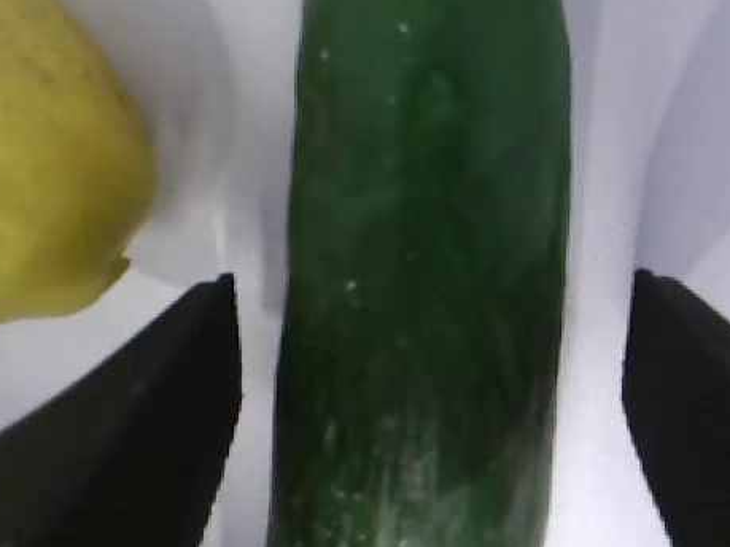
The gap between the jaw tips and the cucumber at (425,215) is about 3.0 cm.
